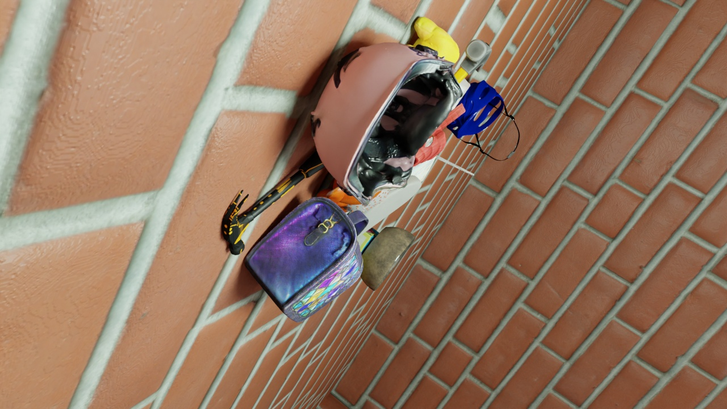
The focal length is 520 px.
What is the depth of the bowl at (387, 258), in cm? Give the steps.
Opposite edges: (407, 230), (366, 285)
Real span ≈ 16.2 cm
Span in the image = √((407 - 366)² + (285 - 230)²) = 69 px
Distance from the camera = focal length × real span / span in the image = 520 × 16.2 / 69 = 122.1 cm
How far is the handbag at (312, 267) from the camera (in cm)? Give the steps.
Opposite edges: (267, 294), (363, 214)
Real span ≈ 22.3 cm
Span in the image = √((363 - 267)² + (294 - 214)²) = 125 px
Distance from the camera = focal length × real span / span in the image = 520 × 22.3 / 125 = 92.8 cm
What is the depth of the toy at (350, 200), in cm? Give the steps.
Opposite edges: (327, 183), (385, 197)
Real span ≈ 10.9 cm
Span in the image = √((385 - 327)² + (197 - 183)²) = 60 px
Distance from the camera = focal length × real span / span in the image = 520 × 10.9 / 60 = 94.5 cm
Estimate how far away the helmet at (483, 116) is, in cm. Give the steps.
Opposite edges: (459, 102), (519, 140)
Real span ≈ 19.0 cm
Span in the image = √((519 - 459)² + (140 - 102)²) = 71 px
Distance from the camera = focal length × real span / span in the image = 520 × 19.0 / 71 = 139.2 cm
